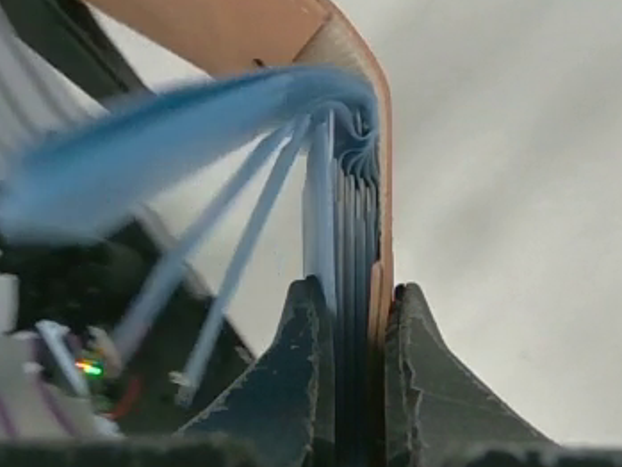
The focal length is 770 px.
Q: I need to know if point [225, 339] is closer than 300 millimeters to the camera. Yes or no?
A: no
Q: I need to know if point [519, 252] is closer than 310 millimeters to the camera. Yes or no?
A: no
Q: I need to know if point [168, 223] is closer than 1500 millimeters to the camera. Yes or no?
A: yes
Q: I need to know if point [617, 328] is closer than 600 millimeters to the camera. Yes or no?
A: yes
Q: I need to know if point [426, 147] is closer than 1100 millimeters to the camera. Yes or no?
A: yes
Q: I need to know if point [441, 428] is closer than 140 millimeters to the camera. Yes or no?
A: yes
